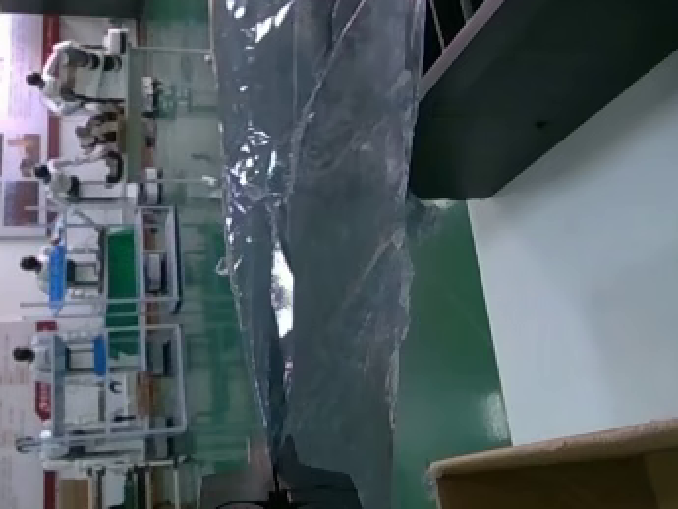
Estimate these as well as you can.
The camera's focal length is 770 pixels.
(1) depth of the surface at (618, 388)
Solution: 0.58 meters
(2) depth of the surface at (75, 342)
Solution: 6.76 meters
(3) depth of the surface at (191, 230)
Solution: 6.47 meters
(4) depth of the surface at (185, 213)
Solution: 6.66 meters
